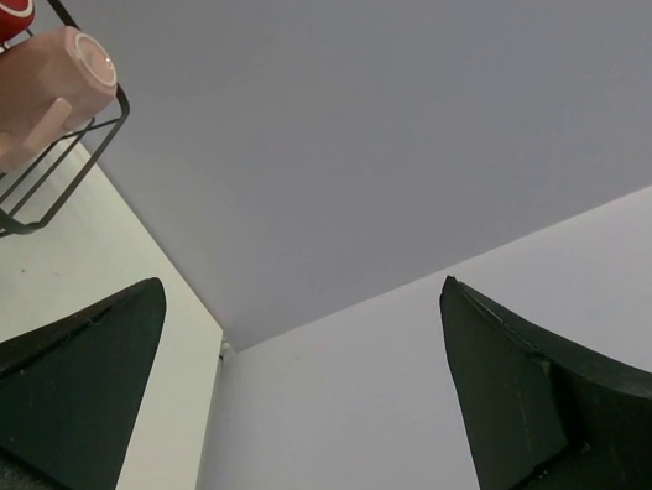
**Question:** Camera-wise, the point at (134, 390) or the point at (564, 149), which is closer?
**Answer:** the point at (134, 390)

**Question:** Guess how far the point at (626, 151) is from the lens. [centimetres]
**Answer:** around 61.4 cm

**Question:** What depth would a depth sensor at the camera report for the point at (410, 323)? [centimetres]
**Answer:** around 65.2 cm

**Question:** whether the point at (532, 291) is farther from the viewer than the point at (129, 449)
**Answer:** yes

